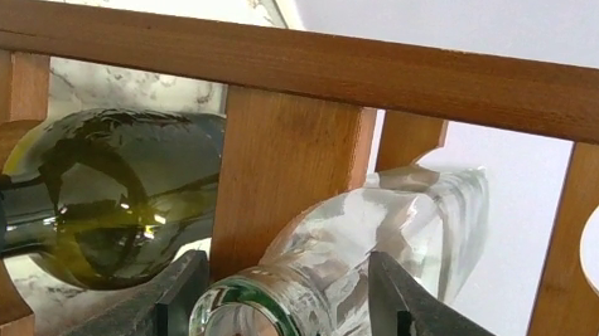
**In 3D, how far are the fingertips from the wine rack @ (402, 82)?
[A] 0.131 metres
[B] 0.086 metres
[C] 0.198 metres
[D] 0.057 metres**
[D] 0.057 metres

